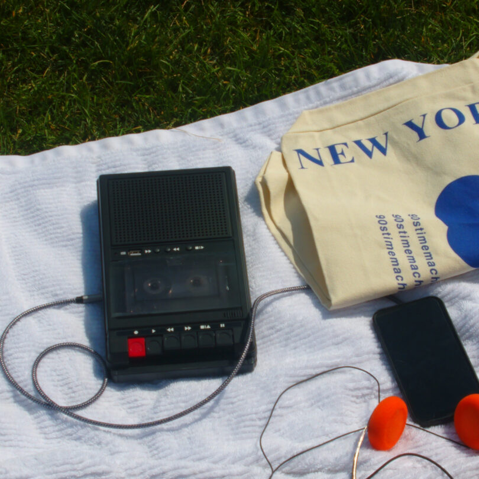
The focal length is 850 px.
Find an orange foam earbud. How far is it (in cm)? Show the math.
Position in the image: (387, 423)
Endpoints: (376, 447), (397, 397)
Size in the image = √((397 − 376)² + (447 − 397)²) = 54 px
Real size ≈ 5.2 cm
Depth = focal length × real size ÷ size in the image = 850 × 5.2 ÷ 54 = 81.9 cm
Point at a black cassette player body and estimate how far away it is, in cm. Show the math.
Position in the image: (172, 274)
Endpoints: (167, 171), (180, 375)
Size in the image = √((180 − 167)² + (375 − 171)²) = 204 px
Real size ≈ 21.2 cm
Depth = focal length × real size ÷ size in the image = 850 × 21.2 ÷ 204 = 88.3 cm
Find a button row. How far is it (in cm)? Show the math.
Position in the image: (177, 342)
Endpoints: (128, 348), (232, 335)
Size in the image = √((232 − 128)² + (348 − 335)²) = 105 px
Real size ≈ 10.5 cm
Depth = focal length × real size ÷ size in the image = 850 × 10.5 ÷ 105 = 85.0 cm
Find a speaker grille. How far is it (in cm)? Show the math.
Position in the image: (168, 207)
Endpoints: (110, 212), (226, 204)
Size in the image = √((226 − 110)² + (212 − 204)²) = 116 px
Real size ≈ 12.3 cm
Depth = focal length × real size ÷ size in the image = 850 × 12.3 ÷ 116 = 90.1 cm
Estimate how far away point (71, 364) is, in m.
0.878
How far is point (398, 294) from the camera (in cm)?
90.2
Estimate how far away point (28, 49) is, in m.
1.072
